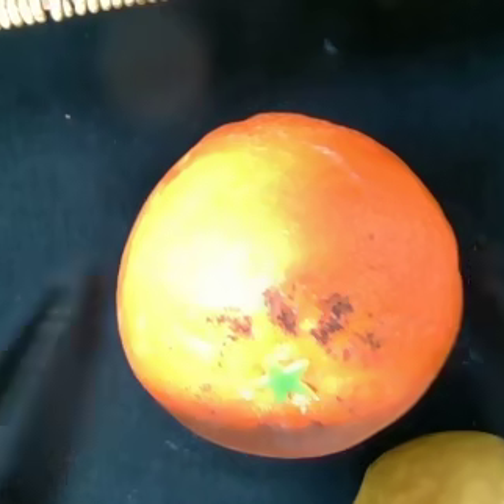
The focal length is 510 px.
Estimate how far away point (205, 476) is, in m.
0.18
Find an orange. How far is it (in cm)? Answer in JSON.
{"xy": [290, 282], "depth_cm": 7.7}
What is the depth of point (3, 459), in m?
0.07
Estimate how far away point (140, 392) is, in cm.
16.7
